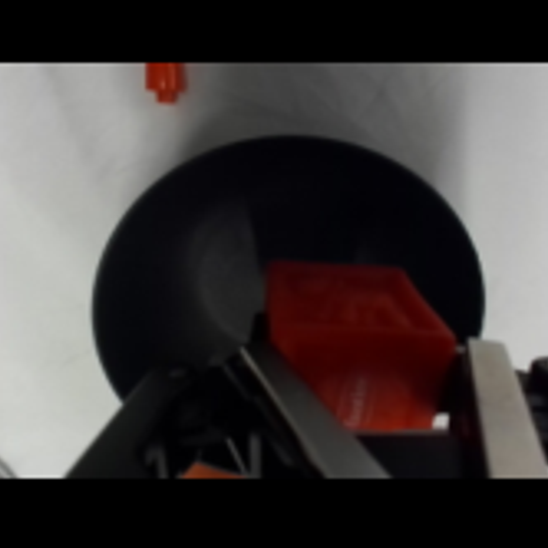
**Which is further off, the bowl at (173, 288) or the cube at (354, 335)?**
bowl

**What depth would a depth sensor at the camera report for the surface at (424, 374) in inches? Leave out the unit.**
4.8

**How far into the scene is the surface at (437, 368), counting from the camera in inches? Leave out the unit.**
4.8

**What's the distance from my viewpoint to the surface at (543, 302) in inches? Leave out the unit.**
9.9

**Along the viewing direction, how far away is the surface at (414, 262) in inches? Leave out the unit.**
8.2

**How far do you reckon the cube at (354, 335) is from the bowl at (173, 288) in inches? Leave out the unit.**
5.2

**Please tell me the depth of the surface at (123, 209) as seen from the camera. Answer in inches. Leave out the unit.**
8.6

